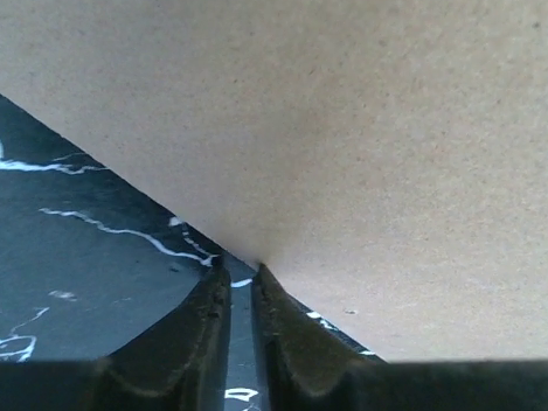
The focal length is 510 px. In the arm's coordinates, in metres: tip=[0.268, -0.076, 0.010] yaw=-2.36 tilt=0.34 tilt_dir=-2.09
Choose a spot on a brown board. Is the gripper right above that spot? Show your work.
Brown board: pixel (428, 106)
Where the gripper would land: (237, 271)
Error right in the picture: about 0.028 m
Error up in the picture: about 0.068 m
Picture right, in the arm's axes = (cos(yaw), sin(yaw)) = (cos(-2.36), sin(-2.36)) = (-0.710, -0.704)
Picture up, in the arm's axes = (-sin(yaw), cos(yaw)) = (0.704, -0.710)
Move = error right * picture right + error up * picture up = 0.028 * (-0.710, -0.704) + 0.068 * (0.704, -0.710) = (0.028, -0.068) m
Target = tip + move = (0.268, -0.076) + (0.028, -0.068) = (0.296, -0.144) m
Length of the move = sqrt(0.028^2 + (-0.068)^2) = 0.074 m
Lined up (within 0.02 m)? 0.074 >= 0.02, so no
